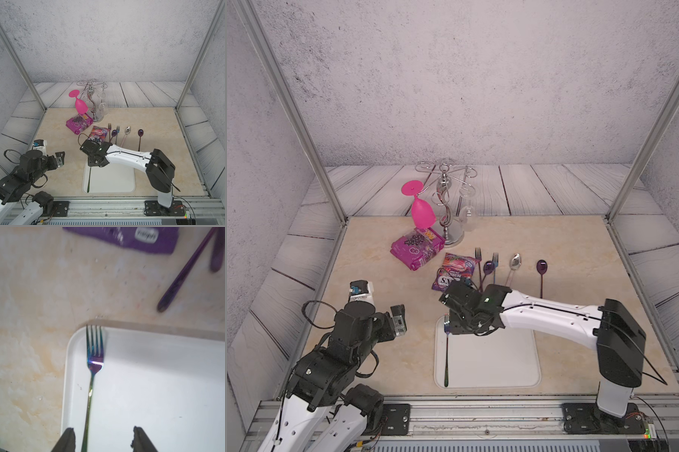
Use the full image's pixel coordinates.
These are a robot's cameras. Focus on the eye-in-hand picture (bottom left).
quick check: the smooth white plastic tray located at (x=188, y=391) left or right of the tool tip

Right.

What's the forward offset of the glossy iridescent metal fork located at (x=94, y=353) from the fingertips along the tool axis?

Approximately 8.8 centimetres.

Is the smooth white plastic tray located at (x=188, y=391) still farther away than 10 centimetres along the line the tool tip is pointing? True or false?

False.

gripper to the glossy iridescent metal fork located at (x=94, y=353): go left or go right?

Left.

